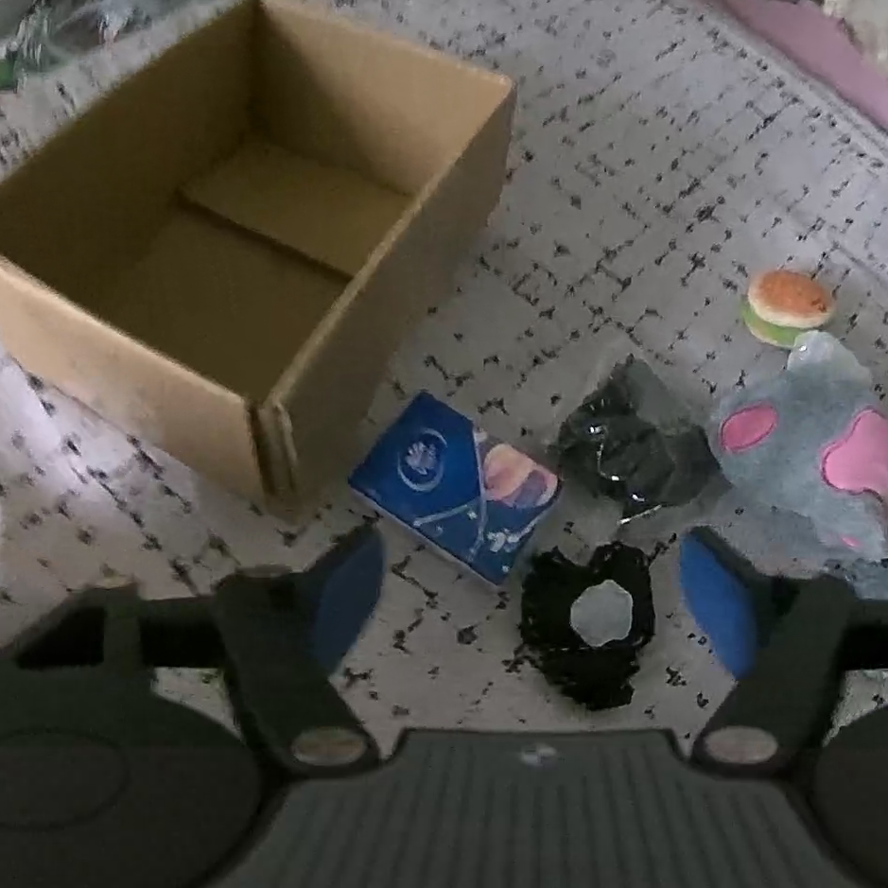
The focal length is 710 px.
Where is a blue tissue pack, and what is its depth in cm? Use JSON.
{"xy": [459, 489], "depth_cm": 25.6}
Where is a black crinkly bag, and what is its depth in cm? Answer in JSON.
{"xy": [629, 442], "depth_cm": 28.4}
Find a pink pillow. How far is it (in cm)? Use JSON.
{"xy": [818, 44], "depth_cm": 61.3}
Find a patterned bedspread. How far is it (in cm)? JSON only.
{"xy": [733, 120], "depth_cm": 48.2}
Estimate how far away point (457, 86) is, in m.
0.297
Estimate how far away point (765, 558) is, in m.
0.299
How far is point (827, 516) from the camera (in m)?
0.258
